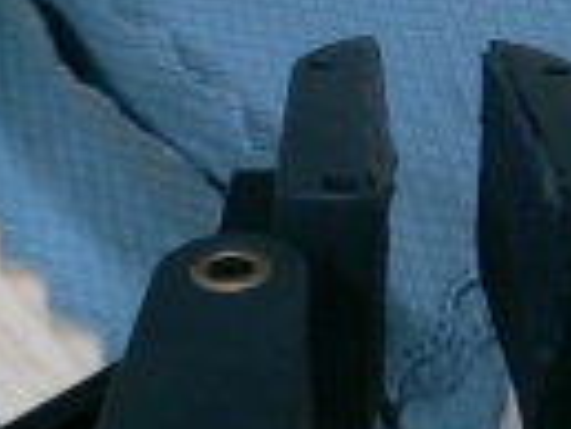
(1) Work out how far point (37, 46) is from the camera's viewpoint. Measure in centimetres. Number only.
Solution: 16.7
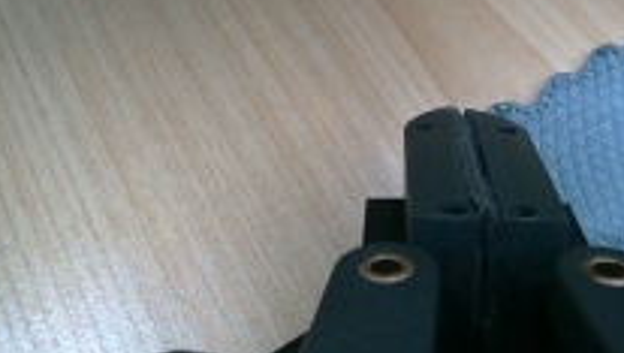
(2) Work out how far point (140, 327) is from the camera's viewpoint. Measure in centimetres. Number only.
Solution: 11.0
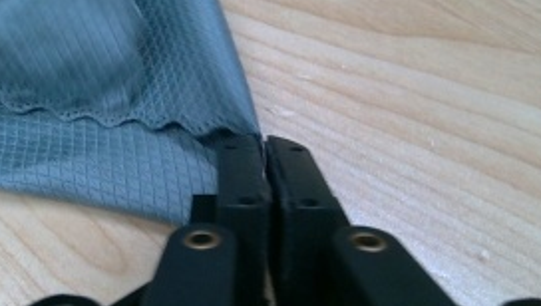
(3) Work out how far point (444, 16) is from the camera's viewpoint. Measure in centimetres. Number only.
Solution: 16.0
